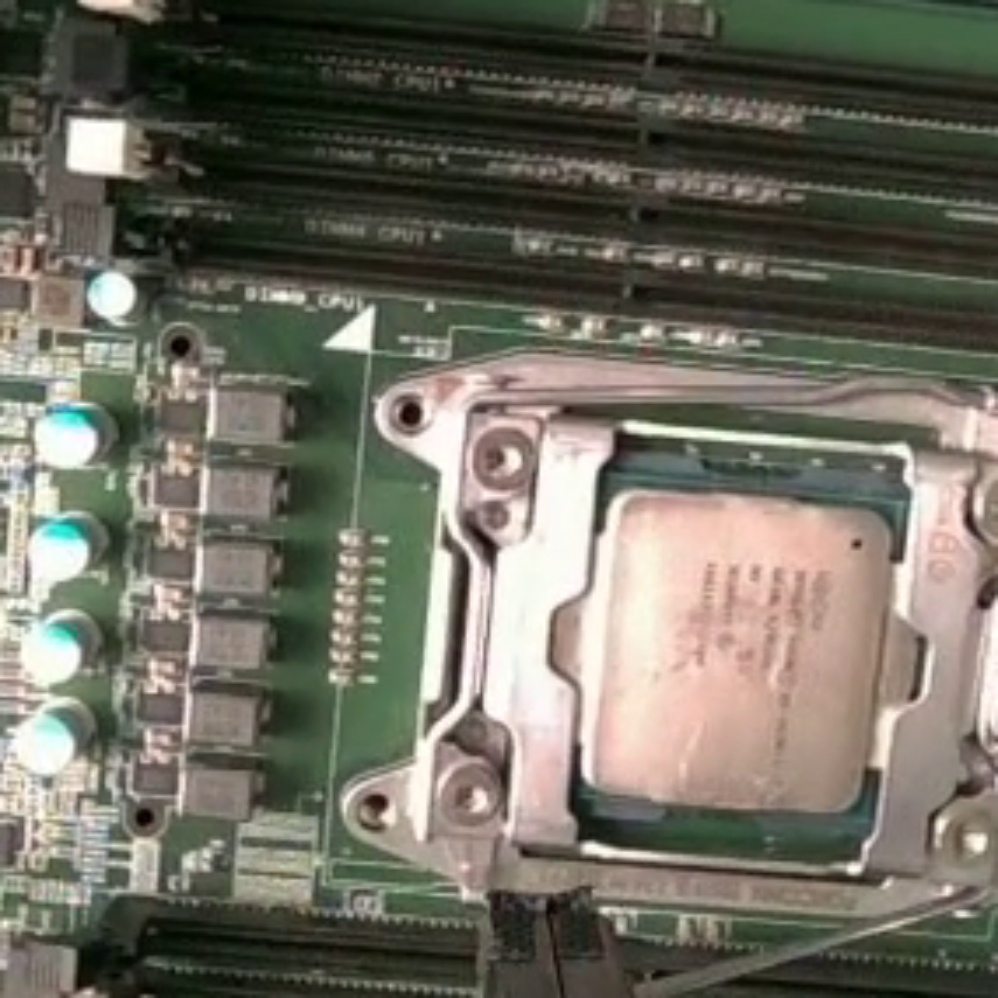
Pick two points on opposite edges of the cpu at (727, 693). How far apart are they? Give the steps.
Physical size ≈ 4.4 cm
Endpoints: (713, 810), (753, 494)
Apparent size = √((753 − 713)² + (810 − 494)²) = 319 px
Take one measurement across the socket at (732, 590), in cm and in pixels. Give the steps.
Physical size ≈ 7.6 cm
Endpoints: (711, 908), (748, 373)
Apparent size = √((748 − 711)² + (908 − 373)²) = 536 px
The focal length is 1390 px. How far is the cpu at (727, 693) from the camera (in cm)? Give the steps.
Depth = focal length × physical size / apparent size = 1390 × 4.4 / 319 = 19.2 cm
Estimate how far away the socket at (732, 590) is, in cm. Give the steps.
Depth = focal length × physical size / apparent size = 1390 × 7.6 / 536 = 19.7 cm
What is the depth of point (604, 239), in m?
0.191
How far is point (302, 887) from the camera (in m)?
0.199
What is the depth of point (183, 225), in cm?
18.5
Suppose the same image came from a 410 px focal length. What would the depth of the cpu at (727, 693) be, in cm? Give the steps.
Depth = focal length × physical size / apparent size = 410 × 4.4 / 319 = 5.7 cm
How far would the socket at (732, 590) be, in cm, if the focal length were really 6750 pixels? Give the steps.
Depth = focal length × physical size / apparent size = 6750 × 7.6 / 536 = 95.7 cm
